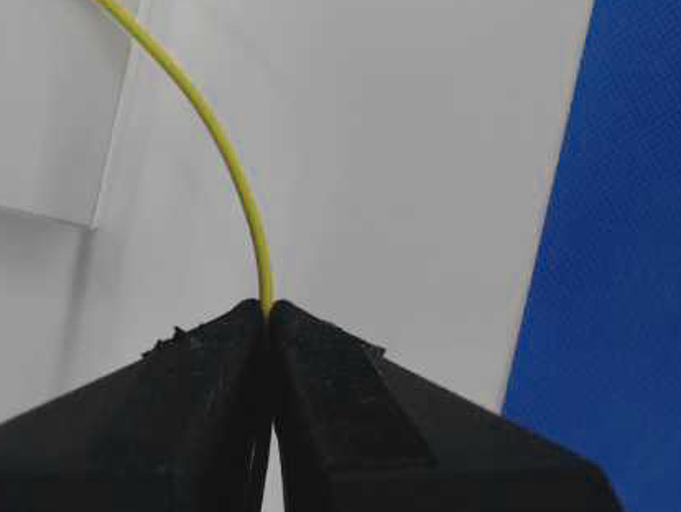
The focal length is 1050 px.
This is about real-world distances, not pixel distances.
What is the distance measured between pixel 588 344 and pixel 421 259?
0.043m

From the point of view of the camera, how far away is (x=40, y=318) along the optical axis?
207 mm

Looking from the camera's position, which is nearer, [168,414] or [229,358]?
[168,414]

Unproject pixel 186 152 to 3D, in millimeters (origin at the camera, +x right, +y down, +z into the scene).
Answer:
(-31, -21, 211)

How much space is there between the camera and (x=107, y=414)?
0.092 meters

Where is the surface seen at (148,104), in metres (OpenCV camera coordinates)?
(-0.038, -0.030, 0.209)

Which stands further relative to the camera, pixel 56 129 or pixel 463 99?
pixel 463 99

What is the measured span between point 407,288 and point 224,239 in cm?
3.9

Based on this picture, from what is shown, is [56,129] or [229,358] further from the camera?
[56,129]

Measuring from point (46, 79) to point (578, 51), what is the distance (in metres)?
0.109

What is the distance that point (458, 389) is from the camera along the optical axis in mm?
222

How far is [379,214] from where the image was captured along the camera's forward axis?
218mm

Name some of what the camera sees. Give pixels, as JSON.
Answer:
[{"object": "thin yellow solder wire", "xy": [211, 124]}]

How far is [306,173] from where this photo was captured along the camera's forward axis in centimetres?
21.5

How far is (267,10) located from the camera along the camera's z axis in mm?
213

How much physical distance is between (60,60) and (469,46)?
0.084m

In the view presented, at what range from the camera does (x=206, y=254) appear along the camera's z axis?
21.2cm

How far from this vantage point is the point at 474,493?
0.245 ft
